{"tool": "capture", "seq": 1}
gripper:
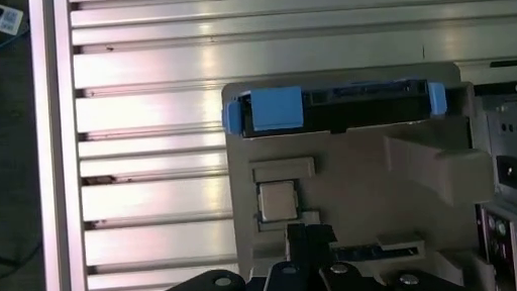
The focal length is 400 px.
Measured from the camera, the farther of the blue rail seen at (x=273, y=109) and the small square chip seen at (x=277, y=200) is the small square chip.
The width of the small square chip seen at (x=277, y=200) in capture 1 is 3.3 centimeters.
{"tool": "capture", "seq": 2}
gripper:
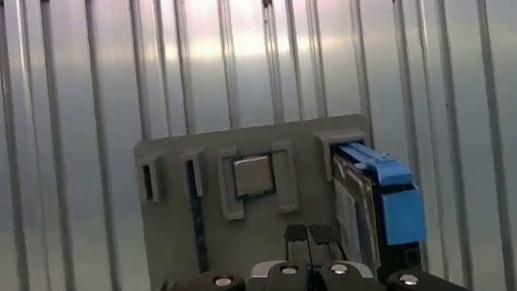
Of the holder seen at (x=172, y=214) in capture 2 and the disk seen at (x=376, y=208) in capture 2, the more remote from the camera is the holder.
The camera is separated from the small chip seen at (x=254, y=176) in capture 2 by 34.5 centimeters.
